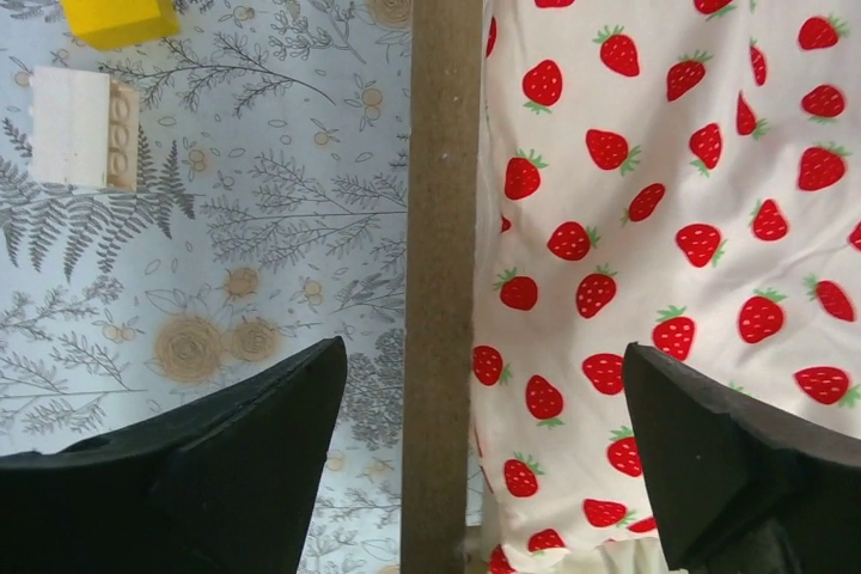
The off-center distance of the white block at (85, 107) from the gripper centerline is 9 inches to the left.
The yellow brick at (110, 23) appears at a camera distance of 11 inches.
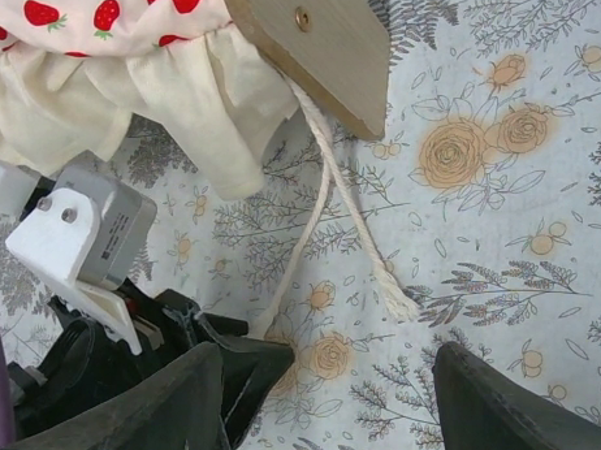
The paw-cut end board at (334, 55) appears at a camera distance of 12 inches.
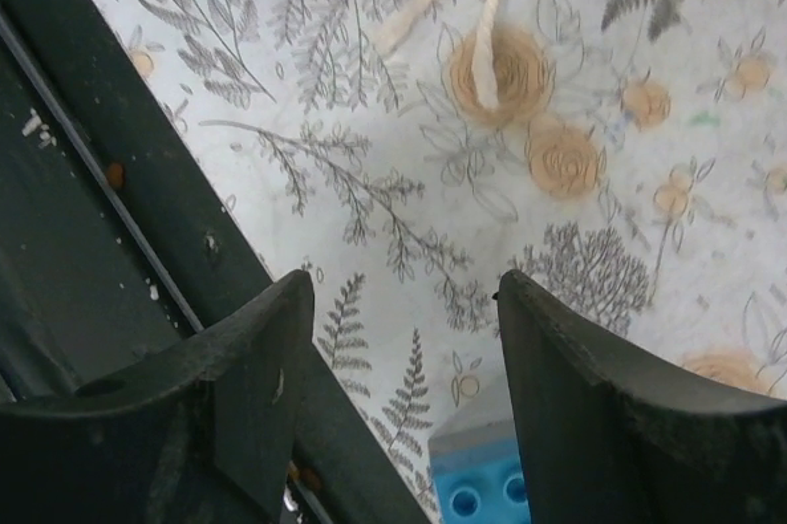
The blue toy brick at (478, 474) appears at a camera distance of 7 inches.
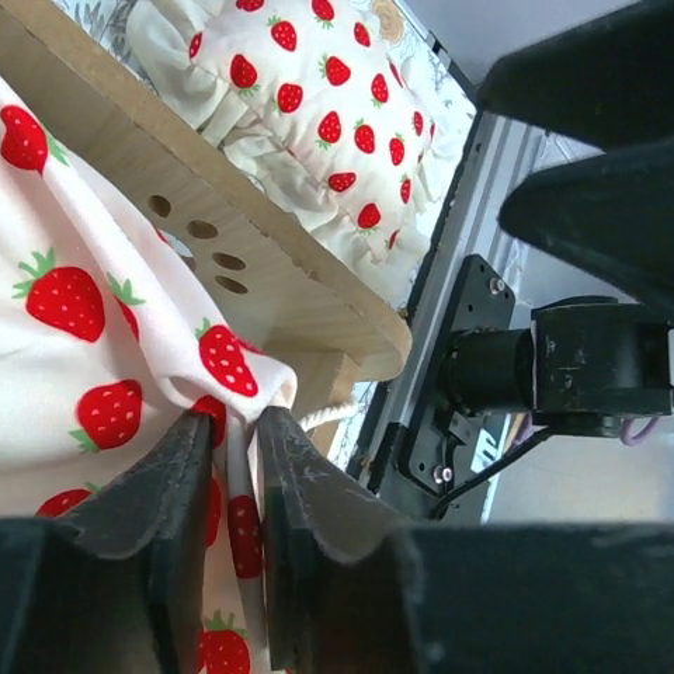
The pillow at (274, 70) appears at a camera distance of 13 inches.
